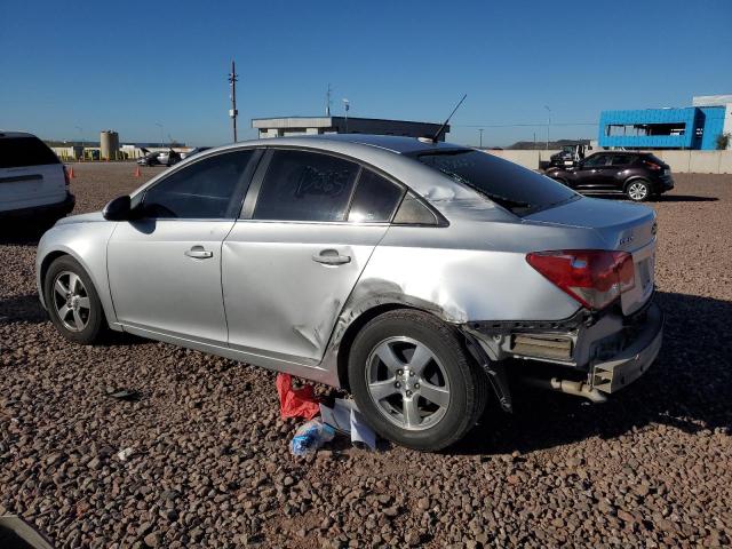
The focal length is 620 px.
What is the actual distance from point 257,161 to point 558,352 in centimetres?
214

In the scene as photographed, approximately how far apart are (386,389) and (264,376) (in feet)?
4.34

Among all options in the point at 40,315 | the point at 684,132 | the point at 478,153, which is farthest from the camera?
the point at 684,132

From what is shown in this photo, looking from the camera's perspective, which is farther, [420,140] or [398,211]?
[420,140]

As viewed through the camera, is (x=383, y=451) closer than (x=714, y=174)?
Yes

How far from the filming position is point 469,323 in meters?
2.92

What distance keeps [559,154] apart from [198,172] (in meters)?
36.6

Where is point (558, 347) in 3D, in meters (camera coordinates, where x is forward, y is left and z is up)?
(2.85, -0.88, -0.33)

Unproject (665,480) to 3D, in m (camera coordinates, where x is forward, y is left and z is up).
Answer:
(3.01, -1.44, -0.99)

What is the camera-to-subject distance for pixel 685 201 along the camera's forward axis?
19.3 m

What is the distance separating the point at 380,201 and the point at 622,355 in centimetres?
144

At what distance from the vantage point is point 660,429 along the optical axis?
3.53 m

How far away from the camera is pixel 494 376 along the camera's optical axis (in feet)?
9.69

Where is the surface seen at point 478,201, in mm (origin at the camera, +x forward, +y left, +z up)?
(3174, -573, 369)

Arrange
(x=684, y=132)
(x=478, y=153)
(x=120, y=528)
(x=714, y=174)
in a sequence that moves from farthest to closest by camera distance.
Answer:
(x=684, y=132)
(x=714, y=174)
(x=478, y=153)
(x=120, y=528)

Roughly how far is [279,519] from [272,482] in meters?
0.30

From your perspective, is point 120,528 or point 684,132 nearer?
point 120,528

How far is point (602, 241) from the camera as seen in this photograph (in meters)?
2.90

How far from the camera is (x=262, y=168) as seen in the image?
12.6ft

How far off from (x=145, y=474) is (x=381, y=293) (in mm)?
1462

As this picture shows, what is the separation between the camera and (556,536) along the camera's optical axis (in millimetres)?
2600

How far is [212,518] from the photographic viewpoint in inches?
107

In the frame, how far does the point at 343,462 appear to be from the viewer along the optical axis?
320cm
